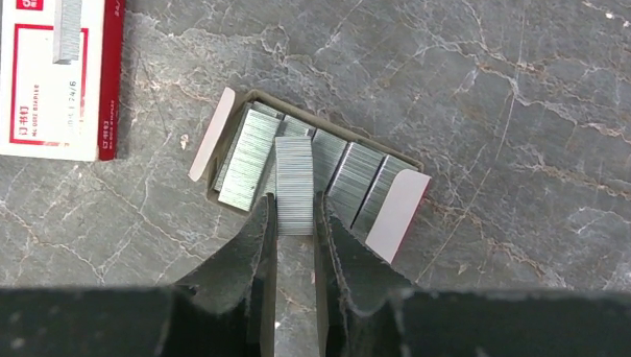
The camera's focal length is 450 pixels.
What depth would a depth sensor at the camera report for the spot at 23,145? 15.8 cm.
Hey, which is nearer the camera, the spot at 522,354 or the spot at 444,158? The spot at 522,354.
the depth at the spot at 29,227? 17.5 cm.
